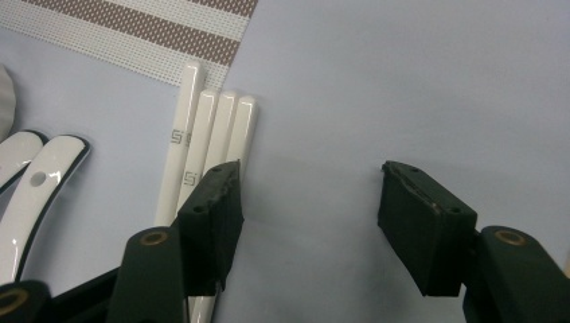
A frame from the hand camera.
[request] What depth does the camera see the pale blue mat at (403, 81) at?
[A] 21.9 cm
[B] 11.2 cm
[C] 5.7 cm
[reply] [B] 11.2 cm
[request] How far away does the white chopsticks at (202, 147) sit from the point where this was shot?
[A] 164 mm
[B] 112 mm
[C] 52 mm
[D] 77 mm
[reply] [B] 112 mm
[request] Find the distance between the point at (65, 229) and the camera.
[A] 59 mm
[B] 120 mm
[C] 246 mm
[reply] [B] 120 mm
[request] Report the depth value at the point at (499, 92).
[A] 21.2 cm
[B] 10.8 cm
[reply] [B] 10.8 cm
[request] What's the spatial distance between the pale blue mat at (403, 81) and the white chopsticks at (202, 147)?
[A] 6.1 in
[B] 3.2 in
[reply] [B] 3.2 in
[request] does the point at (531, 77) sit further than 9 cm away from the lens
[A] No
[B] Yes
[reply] [B] Yes
